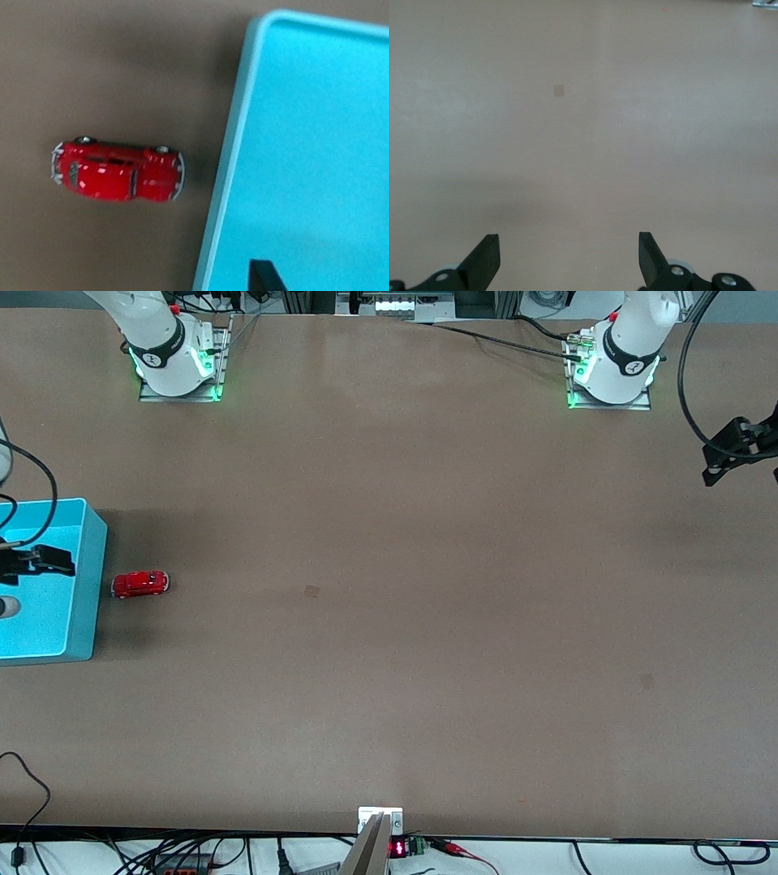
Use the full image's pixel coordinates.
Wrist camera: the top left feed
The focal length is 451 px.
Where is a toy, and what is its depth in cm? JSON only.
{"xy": [117, 170], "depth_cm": 36.5}
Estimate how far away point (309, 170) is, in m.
0.394
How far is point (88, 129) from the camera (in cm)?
39.6
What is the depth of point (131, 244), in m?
0.425
